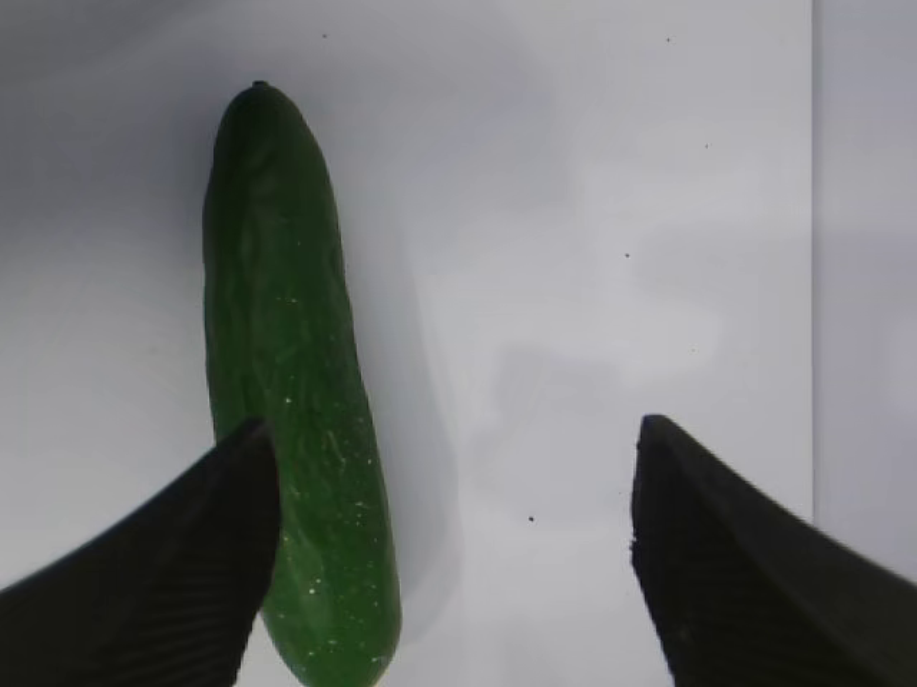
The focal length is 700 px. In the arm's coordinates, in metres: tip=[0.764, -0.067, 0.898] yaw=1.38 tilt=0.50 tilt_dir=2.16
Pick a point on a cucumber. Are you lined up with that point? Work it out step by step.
Cucumber: at (294, 402)
Going straight down, the gripper lands at: (363, 399)
Offset right in the image ≈ -0.017 m
Offset up in the image ≈ 0.001 m
Image right, in the arm's axes = (cos(yaw), sin(yaw)) = (cos(1.38), sin(1.38)) = (0.190, 0.982)
Image up, in the arm's axes = (-sin(yaw), cos(yaw)) = (-0.982, 0.190)
Move = offset right × image right + offset up × image up = -0.017 × (0.190, 0.982) + 0.001 × (-0.982, 0.190) = (-0.004, -0.017) m
Target = tip + move = (0.764, -0.067) + (-0.004, -0.017) = (0.760, -0.084) m
Distance to move = √((-0.004)² + (-0.017)²) = 0.017 m
Lined up (within 0.02 m)? 0.017 < 0.02, so yes
